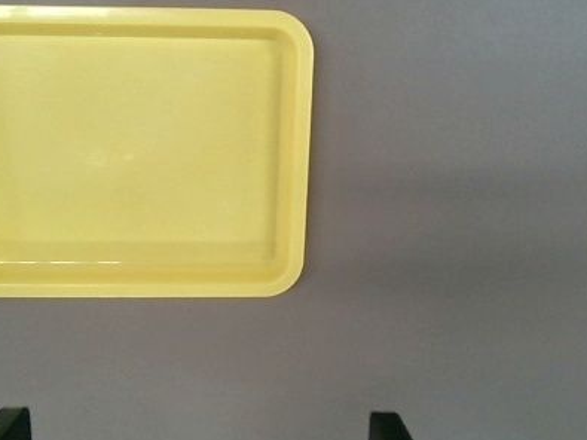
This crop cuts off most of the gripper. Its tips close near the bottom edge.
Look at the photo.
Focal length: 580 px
the yellow tray at pixel (124,146) offset from the fingertips along pointing direction - 15.4 inches
the yellow tray at pixel (124,146) in-plane TCP correction - 3.9 inches to the left / 3.1 inches up
